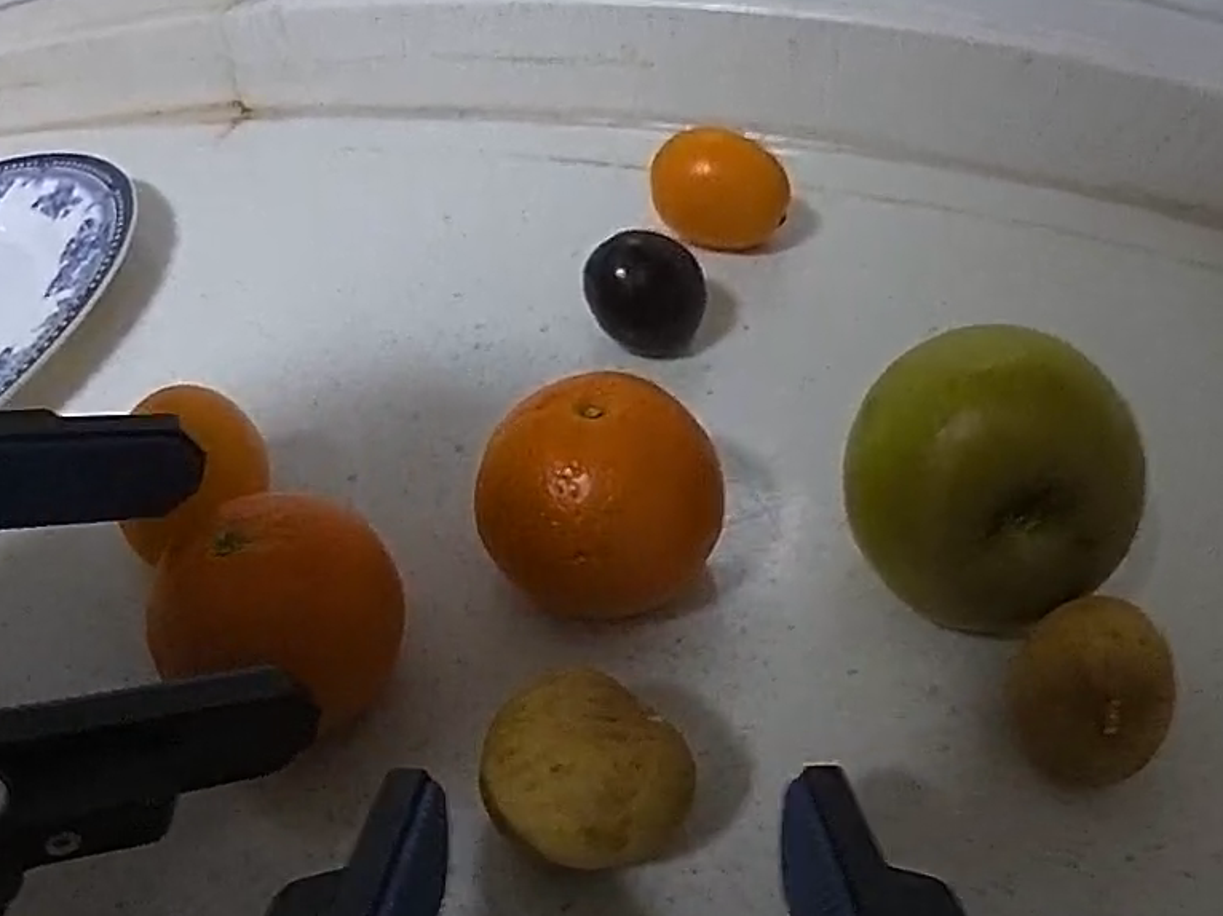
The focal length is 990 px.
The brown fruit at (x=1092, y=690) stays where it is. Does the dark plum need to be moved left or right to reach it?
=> right
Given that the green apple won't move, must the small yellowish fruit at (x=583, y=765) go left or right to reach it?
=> right
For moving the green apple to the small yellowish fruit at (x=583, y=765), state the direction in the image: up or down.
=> down
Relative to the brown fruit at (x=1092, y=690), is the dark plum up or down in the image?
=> up
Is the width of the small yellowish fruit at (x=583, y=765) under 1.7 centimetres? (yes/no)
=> no
